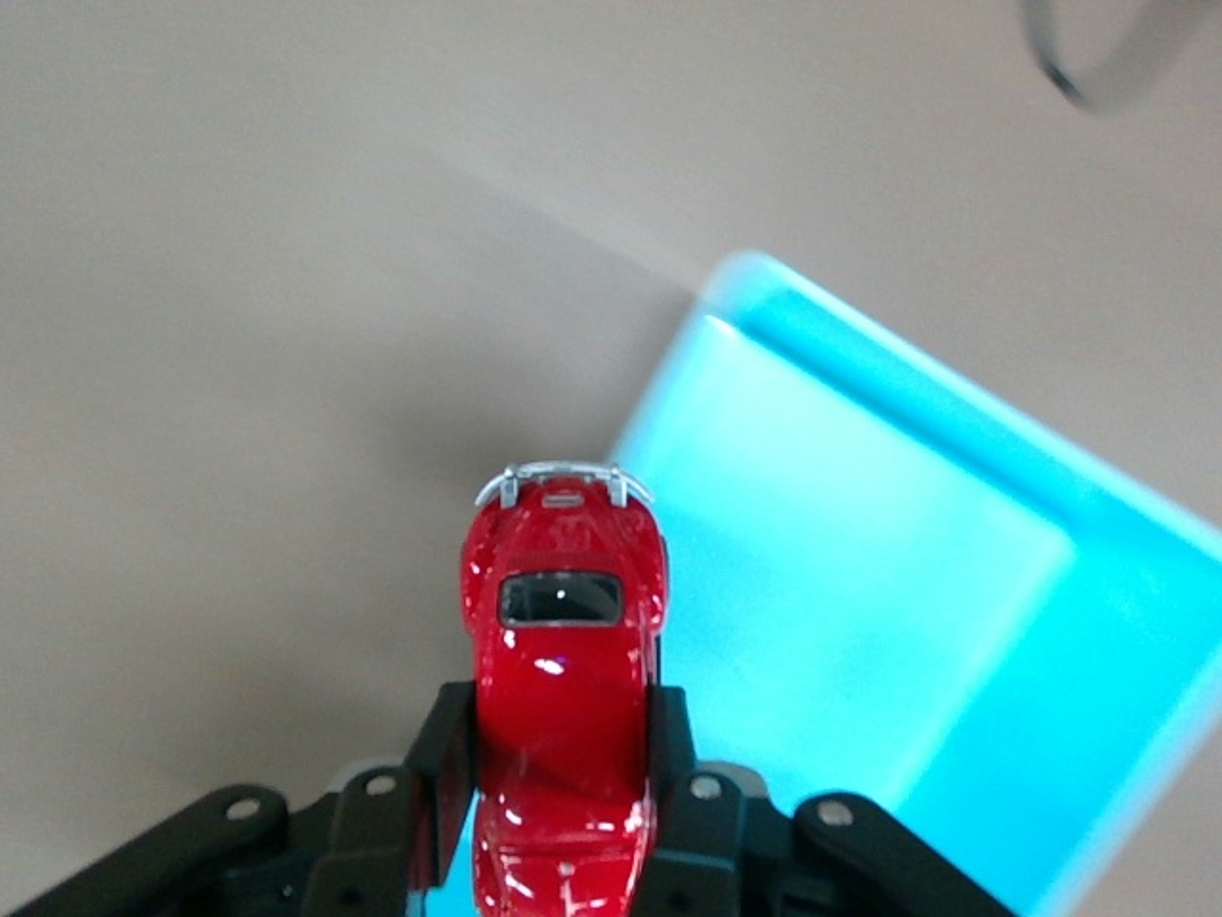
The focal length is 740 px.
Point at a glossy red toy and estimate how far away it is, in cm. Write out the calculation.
Location: (566, 549)
Edges: (478, 689), (646, 689)
Apparent span = 646 − 478 = 168 px
Physical span ≈ 3.4 cm
Depth = focal length × physical span / apparent span = 740 × 3.4 / 168 = 15.0 cm
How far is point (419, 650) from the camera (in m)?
0.360
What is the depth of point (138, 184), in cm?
31.7
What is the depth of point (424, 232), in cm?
32.6
